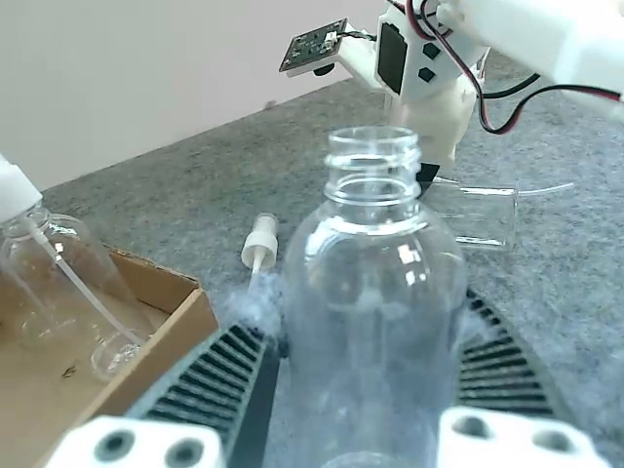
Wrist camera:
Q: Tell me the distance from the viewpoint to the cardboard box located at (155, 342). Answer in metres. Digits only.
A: 0.209
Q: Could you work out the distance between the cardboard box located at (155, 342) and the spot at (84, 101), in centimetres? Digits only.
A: 28.8
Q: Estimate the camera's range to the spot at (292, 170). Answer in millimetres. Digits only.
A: 384
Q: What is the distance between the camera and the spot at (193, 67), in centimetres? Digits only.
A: 43.1
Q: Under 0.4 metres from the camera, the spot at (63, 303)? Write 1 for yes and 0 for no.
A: 1
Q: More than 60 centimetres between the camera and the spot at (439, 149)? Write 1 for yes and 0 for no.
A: 0
